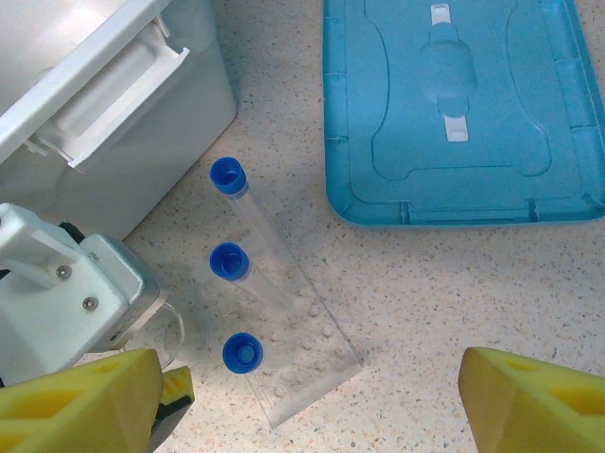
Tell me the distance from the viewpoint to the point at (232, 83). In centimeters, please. 39.0 cm
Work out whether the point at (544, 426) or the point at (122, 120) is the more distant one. the point at (122, 120)
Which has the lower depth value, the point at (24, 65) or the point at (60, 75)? the point at (60, 75)
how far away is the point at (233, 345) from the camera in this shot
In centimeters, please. 14.8 cm
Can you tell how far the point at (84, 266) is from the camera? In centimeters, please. 15.3 cm
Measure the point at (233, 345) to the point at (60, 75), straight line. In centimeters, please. 16.8 cm
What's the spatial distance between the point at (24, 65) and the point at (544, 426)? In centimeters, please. 56.5 cm
